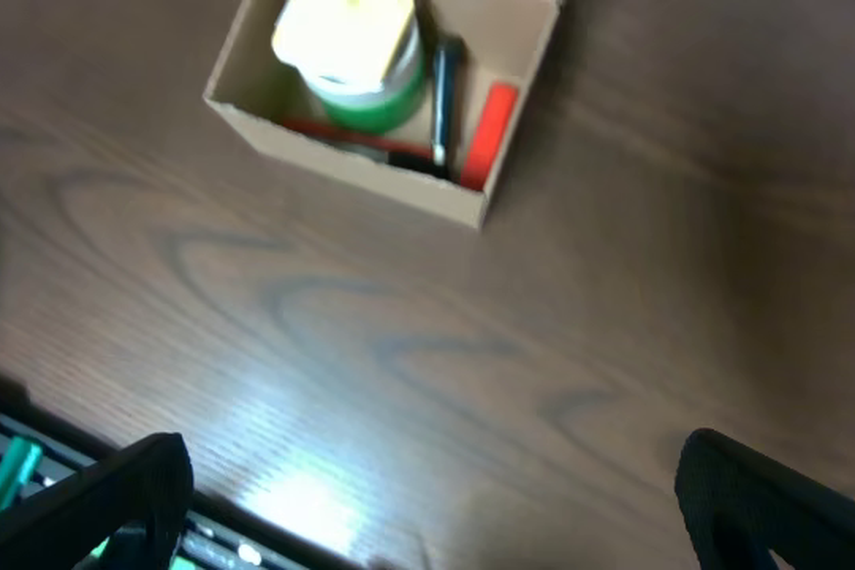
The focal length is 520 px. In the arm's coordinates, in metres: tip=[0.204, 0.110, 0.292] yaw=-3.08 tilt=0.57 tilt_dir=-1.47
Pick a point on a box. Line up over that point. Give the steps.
Box: pixel (257, 95)
Going straight down, the gripper lands at: (442, 382)
Offset right in the image: about -0.138 m
Offset up in the image: about 0.212 m
Image right, in the arm's axes = (cos(yaw), sin(yaw)) = (cos(-3.08), sin(-3.08)) = (-0.998, -0.062)
Image up, in the arm's axes = (-sin(yaw), cos(yaw)) = (0.062, -0.998)
Move = offset right * image right + offset up * image up = -0.138 * (-0.998, -0.062) + 0.212 * (0.062, -0.998) = (0.151, -0.203) m
Goal = tip + move = (0.204, 0.110) + (0.151, -0.203) = (0.355, -0.093) m
Distance to move = sqrt(0.151^2 + (-0.203)^2) = 0.253 m
Already lined up (within 0.02 m)? 0.253 >= 0.02, so no
